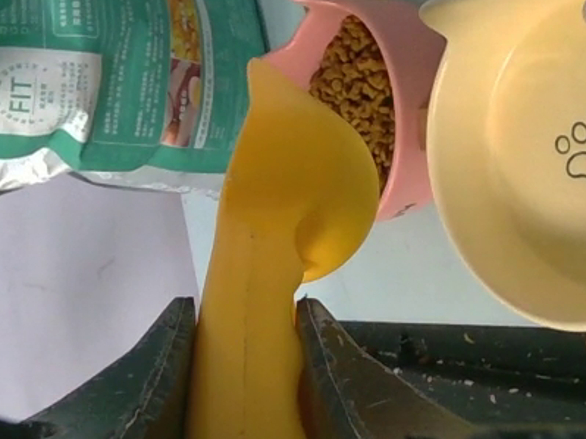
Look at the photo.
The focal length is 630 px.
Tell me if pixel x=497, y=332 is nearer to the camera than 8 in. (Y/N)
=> N
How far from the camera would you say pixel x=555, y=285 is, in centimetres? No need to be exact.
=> 25 cm
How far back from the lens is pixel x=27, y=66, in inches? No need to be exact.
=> 13 in
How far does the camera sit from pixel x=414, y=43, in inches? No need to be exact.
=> 12 in
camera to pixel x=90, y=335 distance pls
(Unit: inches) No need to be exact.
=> 35 in
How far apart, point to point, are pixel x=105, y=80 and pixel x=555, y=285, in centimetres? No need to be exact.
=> 27 cm
